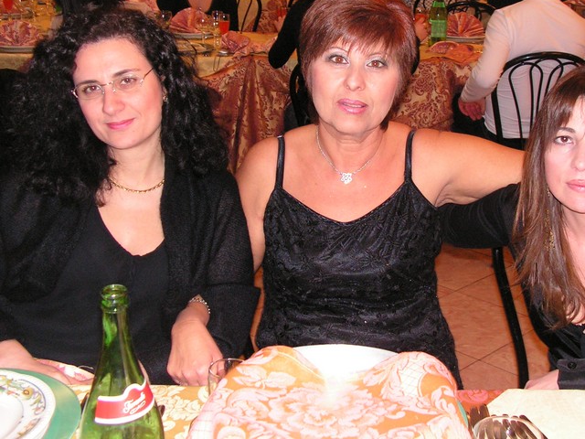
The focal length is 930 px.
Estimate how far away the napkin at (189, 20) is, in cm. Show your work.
Edges: (171, 18), (203, 18)
Physical size ≈ 15.6 cm
Size in the image = 203 - 171 = 32 px
Distance = focal length × physical size / size in the image = 930 × 15.6 / 32 = 453.4 cm
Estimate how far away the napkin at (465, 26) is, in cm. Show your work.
Edges: (447, 28), (484, 28)
Physical size ≈ 18.5 cm
Size in the image = 484 - 447 = 37 px
Distance = focal length × physical size / size in the image = 930 × 18.5 / 37 = 465.0 cm
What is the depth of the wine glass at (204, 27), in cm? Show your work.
Edges: (204, 13), (204, 41)
Physical size ≈ 13.4 cm
Size in the image = 41 - 13 = 28 px
Distance = focal length × physical size / size in the image = 930 × 13.4 / 28 = 445.1 cm
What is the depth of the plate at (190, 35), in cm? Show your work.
Edges: (173, 36), (212, 36)
Physical size ≈ 19.4 cm
Size in the image = 212 - 173 = 39 px
Distance = focal length × physical size / size in the image = 930 × 19.4 / 39 = 462.6 cm
